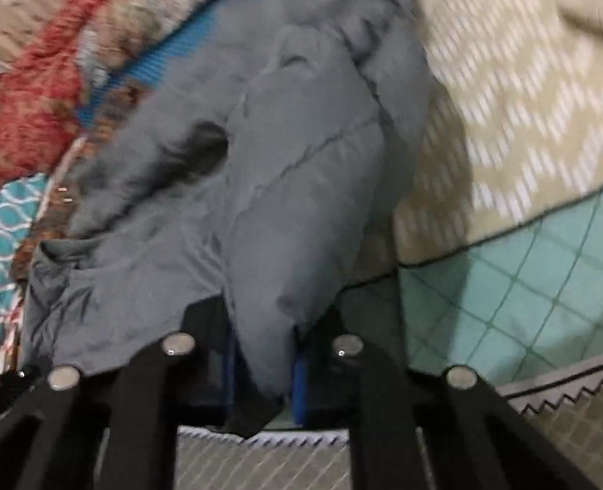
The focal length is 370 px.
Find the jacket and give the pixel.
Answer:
[266,178]

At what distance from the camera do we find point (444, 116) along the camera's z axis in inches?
8.44

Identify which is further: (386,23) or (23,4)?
(23,4)

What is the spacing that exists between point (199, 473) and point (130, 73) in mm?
797

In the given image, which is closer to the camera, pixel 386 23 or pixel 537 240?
pixel 537 240

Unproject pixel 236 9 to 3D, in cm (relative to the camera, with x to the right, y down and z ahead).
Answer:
(-5.9, -22.6, 30.4)

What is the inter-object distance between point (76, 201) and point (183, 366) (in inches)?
24.64

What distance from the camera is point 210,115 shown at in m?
0.279

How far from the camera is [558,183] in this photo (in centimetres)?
15.6

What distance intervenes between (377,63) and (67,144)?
1002mm

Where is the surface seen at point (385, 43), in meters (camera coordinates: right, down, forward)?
(0.058, -0.128, 0.212)

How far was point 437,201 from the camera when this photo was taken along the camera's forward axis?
19.9 cm

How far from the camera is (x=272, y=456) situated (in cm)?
21.8

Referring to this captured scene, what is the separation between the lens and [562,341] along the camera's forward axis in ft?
0.444

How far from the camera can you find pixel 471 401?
6.6 cm

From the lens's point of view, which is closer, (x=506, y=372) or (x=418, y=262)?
(x=506, y=372)

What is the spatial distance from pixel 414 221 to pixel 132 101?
554 millimetres

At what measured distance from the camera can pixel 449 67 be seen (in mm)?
225
